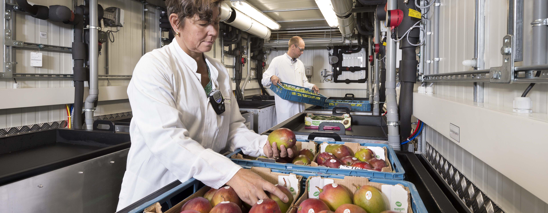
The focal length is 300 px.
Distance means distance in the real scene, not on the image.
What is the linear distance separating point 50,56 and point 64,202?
5.84 ft

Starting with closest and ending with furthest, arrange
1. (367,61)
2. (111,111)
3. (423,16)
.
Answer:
(423,16), (111,111), (367,61)

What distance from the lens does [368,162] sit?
1.31 metres

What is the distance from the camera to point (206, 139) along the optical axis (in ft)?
4.65

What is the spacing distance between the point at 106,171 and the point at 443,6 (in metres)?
2.35

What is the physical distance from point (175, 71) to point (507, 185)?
1.25 m

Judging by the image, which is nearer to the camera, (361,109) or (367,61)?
(361,109)

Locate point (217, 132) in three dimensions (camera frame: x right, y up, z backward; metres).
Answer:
(-0.28, -0.13, -1.47)

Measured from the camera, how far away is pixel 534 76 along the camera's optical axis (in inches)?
25.7

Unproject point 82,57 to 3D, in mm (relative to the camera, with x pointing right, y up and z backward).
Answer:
(-1886, 477, -2941)

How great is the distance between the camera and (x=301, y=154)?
1451 millimetres

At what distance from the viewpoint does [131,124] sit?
1359 millimetres

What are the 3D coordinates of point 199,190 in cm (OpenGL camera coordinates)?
(-24, -27, -95)

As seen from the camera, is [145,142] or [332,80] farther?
[332,80]

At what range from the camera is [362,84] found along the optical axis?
784 cm

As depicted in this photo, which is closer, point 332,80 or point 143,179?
point 143,179

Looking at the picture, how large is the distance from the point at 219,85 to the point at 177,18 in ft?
1.42

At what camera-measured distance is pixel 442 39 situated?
1.59m

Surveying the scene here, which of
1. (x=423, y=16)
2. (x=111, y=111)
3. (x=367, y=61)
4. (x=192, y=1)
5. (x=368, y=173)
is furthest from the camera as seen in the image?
(x=367, y=61)

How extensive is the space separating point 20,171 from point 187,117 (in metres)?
1.01

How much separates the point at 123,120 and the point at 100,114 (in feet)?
0.85

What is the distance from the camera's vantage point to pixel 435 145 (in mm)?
1617

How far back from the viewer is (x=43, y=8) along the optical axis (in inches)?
103
